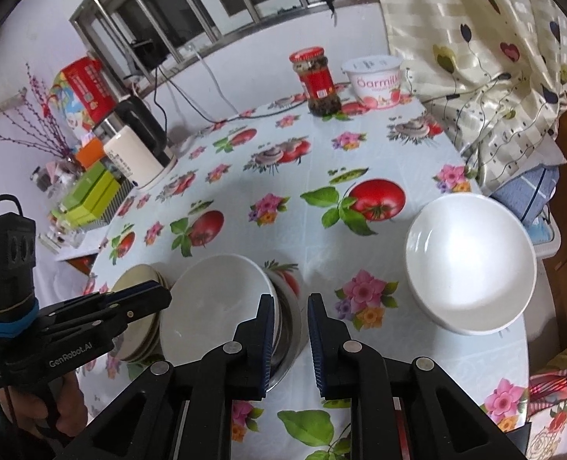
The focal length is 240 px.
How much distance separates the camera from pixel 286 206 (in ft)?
1.009

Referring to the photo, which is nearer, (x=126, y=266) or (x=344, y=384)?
(x=344, y=384)

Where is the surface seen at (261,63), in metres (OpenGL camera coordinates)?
(-0.065, 0.484, -0.566)

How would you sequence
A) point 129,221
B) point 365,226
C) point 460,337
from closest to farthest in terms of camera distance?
point 460,337
point 365,226
point 129,221

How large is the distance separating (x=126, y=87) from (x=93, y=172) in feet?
1.226

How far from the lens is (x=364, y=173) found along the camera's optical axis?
29.2 centimetres

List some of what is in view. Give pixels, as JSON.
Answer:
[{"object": "metal dish", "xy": [288, 325]}]

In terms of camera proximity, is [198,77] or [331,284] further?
[198,77]

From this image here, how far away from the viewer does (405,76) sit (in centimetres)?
43.9

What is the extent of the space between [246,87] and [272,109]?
0.190 meters

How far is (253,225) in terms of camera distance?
31.0 centimetres

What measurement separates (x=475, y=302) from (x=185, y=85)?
86.8 centimetres

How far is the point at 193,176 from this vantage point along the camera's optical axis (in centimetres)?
47.8

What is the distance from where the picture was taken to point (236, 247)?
0.300 meters

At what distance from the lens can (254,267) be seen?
17.7 cm

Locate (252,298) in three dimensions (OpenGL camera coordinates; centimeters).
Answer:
(-2.5, -5.4, -18.2)

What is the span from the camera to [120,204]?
612 millimetres

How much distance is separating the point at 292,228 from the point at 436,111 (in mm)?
466
